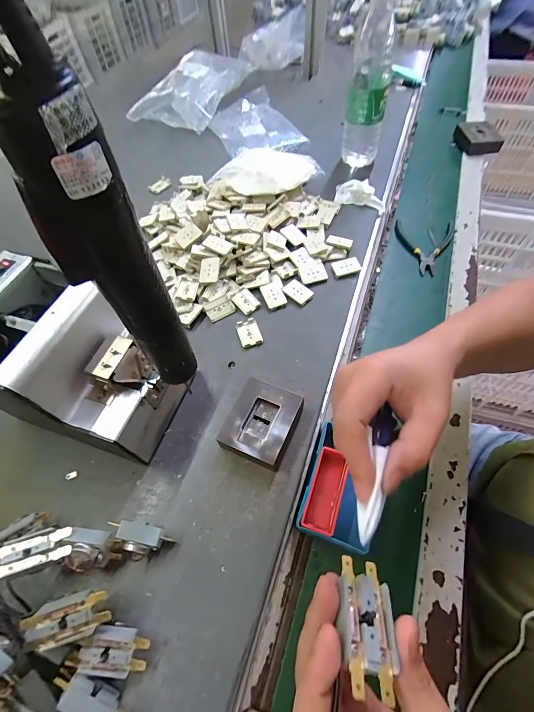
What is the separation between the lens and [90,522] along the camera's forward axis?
32.6 cm

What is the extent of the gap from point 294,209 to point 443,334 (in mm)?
342

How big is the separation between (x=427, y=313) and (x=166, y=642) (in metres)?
0.467

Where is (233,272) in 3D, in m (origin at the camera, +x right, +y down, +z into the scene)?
(-0.047, -0.117, 0.476)

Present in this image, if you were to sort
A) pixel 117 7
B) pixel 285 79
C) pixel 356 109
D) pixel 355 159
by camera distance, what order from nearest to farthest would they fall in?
pixel 356 109 → pixel 355 159 → pixel 285 79 → pixel 117 7

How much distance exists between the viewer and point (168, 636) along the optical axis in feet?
0.902

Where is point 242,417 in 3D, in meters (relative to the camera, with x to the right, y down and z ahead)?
(-0.026, 0.066, 0.352)

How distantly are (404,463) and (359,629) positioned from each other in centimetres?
8.7

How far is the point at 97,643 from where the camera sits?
255 millimetres

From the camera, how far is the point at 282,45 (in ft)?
2.660

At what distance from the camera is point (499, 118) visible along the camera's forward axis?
3.711 feet

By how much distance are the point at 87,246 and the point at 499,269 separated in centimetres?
100.9

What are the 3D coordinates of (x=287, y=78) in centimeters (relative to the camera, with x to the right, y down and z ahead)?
(4.9, -66.9, 82.2)

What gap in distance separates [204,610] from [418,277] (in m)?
0.500

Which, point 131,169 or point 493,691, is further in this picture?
point 131,169

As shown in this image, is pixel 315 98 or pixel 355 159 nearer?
pixel 355 159

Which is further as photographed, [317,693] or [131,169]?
[131,169]

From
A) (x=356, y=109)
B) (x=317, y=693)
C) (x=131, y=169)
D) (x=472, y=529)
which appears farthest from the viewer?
(x=131, y=169)

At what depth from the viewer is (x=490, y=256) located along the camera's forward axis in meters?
0.863

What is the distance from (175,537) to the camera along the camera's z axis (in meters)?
0.315

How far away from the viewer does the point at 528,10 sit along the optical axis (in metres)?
1.678

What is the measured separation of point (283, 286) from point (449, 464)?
0.296m

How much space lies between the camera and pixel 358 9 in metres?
0.968
